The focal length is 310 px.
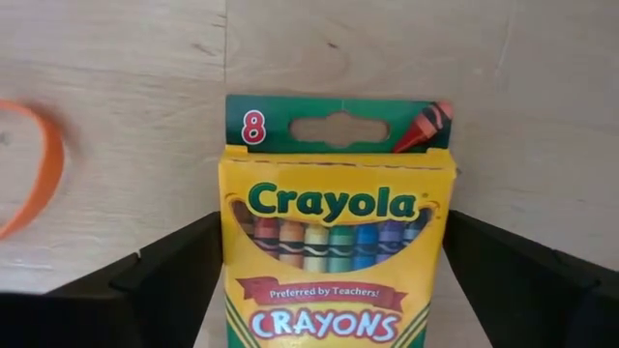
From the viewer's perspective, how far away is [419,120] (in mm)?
96

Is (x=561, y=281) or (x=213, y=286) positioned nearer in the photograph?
(x=561, y=281)

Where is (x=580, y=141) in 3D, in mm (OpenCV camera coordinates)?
(84, -9, 96)

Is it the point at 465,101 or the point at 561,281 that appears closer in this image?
the point at 561,281

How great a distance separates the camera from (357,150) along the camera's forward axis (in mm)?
99

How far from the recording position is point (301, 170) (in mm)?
92

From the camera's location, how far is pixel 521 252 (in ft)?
0.241

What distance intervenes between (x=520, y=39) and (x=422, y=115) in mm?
34

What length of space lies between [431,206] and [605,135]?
0.058m

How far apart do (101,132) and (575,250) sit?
0.533 ft

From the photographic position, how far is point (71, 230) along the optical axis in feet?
0.353

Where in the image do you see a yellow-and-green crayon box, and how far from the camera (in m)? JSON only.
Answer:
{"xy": [334, 232], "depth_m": 0.097}

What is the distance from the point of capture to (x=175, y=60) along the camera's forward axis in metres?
0.091

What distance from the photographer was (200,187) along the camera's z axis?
4.03 inches

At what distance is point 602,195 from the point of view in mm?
101

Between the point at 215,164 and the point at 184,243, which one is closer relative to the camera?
the point at 184,243

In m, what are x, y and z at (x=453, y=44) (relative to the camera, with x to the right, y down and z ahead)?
(0.041, -0.036, 0.089)
